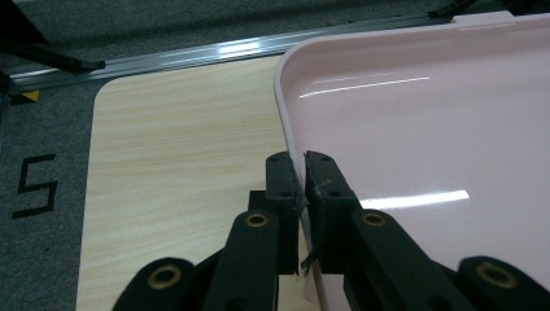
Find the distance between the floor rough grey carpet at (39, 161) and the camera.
It's roughly 88.1 centimetres from the lens.
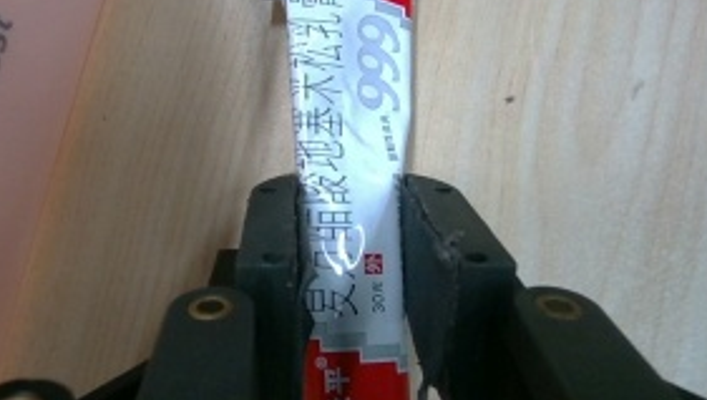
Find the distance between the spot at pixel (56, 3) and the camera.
It's roughly 10.3 centimetres from the lens.
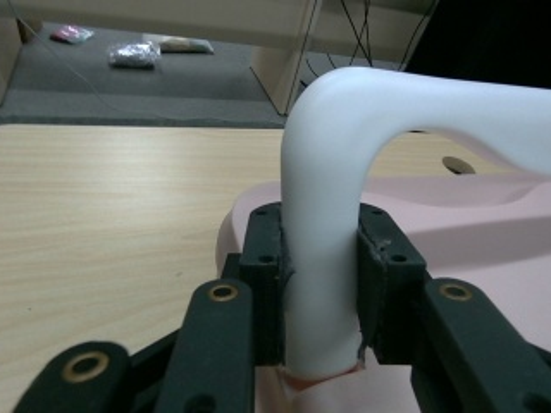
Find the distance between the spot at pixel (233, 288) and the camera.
It's roughly 7.1 centimetres from the lens.
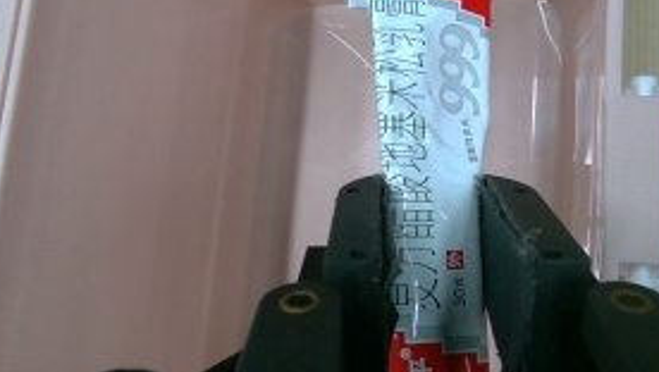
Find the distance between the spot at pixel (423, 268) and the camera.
It's roughly 9.1 centimetres from the lens.
